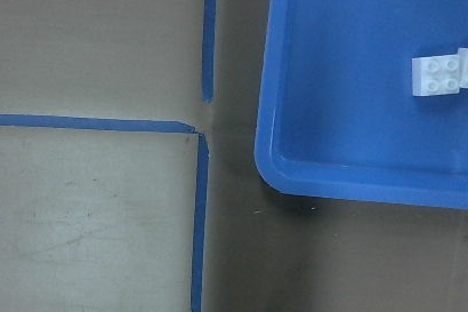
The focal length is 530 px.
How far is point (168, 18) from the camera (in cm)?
45.1
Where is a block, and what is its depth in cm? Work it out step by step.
Position in the image: (435, 73)
Endpoints: (412, 75), (458, 75)
Size in pixels = 458 - 412 = 46 px
True size: about 3.6 cm
Depth = focal length * true size / size in pixels = 530 * 3.6 / 46 = 41.5 cm
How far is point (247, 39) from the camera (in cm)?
45.4
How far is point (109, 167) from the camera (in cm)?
47.5
